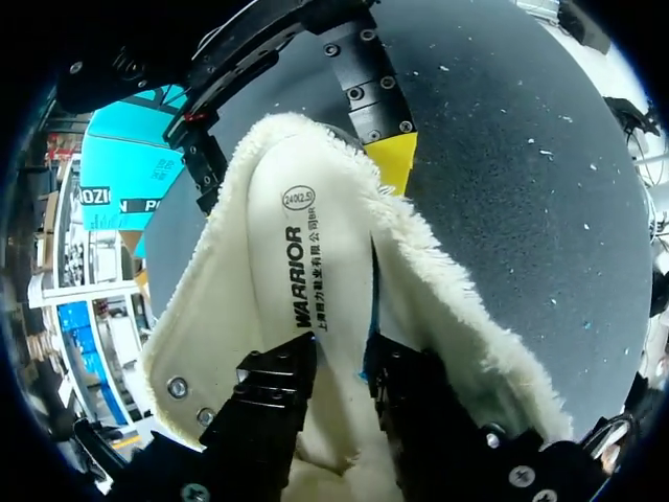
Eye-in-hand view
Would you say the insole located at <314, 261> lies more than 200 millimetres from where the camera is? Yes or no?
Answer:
No.
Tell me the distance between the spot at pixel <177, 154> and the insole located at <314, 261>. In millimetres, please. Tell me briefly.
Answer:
About 236 millimetres, straight-line.
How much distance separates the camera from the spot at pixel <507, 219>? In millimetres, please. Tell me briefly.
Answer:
Around 81 millimetres.
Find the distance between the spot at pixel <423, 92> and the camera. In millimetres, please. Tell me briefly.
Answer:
The depth is 91 millimetres.
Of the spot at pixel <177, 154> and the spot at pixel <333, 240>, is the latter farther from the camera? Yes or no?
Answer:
No.
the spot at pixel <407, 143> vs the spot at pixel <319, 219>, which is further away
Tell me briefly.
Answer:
My answer is the spot at pixel <319, 219>.
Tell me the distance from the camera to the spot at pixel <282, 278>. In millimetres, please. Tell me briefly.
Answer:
I'd say 107 millimetres.
